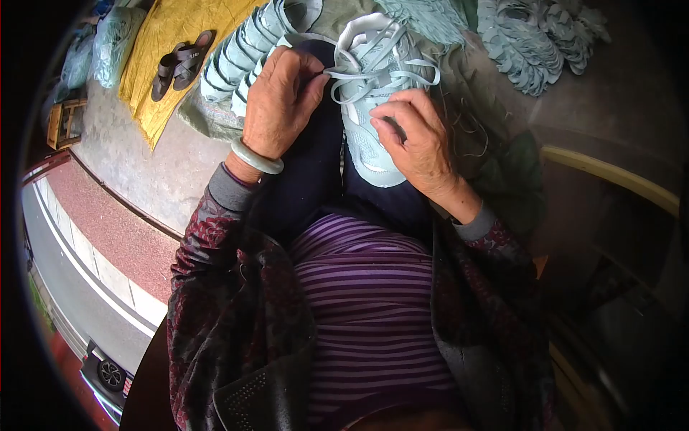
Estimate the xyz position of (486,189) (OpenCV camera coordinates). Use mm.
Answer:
(505, -91, 778)

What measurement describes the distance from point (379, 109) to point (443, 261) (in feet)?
0.668

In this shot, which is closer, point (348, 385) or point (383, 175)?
point (348, 385)

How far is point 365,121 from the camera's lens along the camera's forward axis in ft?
0.895

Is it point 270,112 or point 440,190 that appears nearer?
point 270,112

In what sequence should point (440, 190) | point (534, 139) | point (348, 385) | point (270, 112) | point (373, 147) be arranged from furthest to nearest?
point (534, 139) → point (373, 147) → point (440, 190) → point (270, 112) → point (348, 385)

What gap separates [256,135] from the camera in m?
0.204

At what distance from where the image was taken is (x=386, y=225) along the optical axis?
339mm

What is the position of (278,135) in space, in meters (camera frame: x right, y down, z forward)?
(-0.085, -0.080, 0.206)

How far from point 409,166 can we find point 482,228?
0.133 meters

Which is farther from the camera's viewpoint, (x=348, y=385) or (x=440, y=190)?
(x=440, y=190)

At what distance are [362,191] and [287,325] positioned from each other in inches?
9.18

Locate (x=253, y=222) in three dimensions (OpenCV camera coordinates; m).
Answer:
(-0.166, 0.014, 0.316)

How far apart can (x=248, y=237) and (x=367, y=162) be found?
0.219 m

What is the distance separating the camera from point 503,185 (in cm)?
76.0

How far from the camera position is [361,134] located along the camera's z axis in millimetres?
287

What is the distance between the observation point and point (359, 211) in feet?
1.123

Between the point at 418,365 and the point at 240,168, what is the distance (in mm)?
267

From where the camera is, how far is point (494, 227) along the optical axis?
26.6 centimetres

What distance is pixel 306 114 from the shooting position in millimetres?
216

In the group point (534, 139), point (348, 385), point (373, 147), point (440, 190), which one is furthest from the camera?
point (534, 139)

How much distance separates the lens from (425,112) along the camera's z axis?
0.711ft

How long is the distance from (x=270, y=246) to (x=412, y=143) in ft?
0.752
